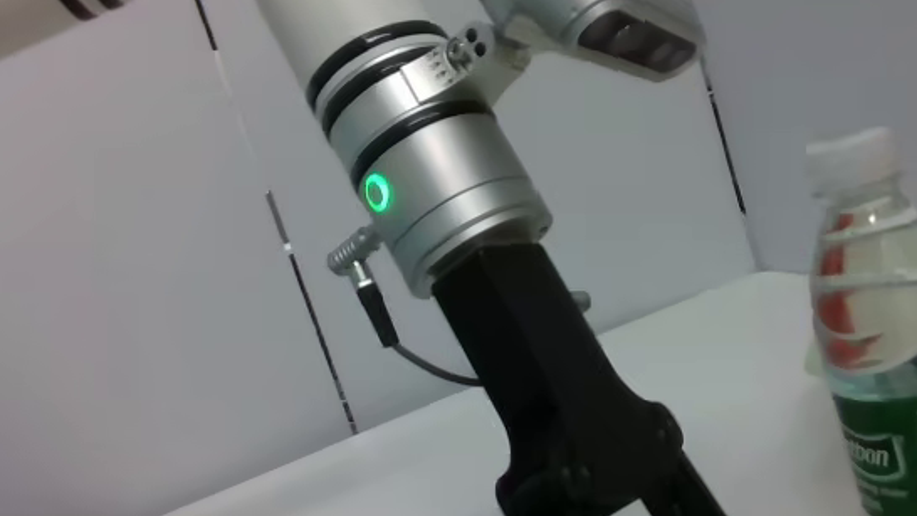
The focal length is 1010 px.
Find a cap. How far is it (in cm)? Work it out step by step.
Location: (842, 163)
Edges: (846, 136), (858, 185)
Apparent span = √((858 − 846)² + (185 − 136)²) = 50 px
Physical span ≈ 1.9 cm
Distance = focal length × physical span ÷ apparent span = 1010 × 1.9 ÷ 50 = 38.4 cm
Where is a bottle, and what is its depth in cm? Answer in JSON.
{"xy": [901, 345], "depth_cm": 37.8}
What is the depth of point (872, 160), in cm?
37.5
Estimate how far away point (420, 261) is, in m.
0.364
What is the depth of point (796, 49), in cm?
80.8
